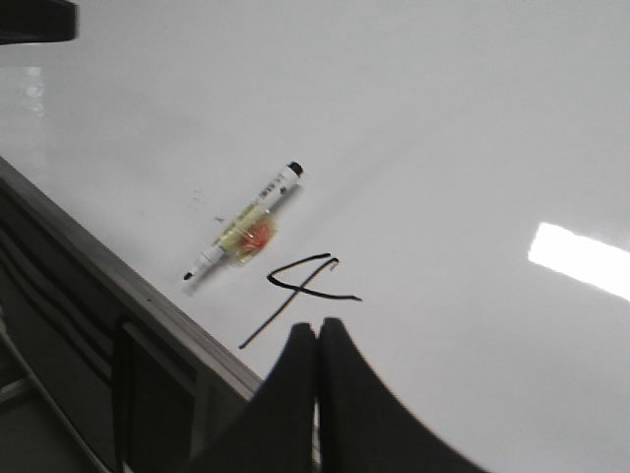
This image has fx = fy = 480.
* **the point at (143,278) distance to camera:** 425 millimetres
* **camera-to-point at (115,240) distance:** 457 millimetres
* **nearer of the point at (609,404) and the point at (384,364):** the point at (609,404)
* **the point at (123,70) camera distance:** 578 millimetres
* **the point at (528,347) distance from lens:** 304 millimetres
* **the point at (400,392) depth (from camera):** 316 millimetres
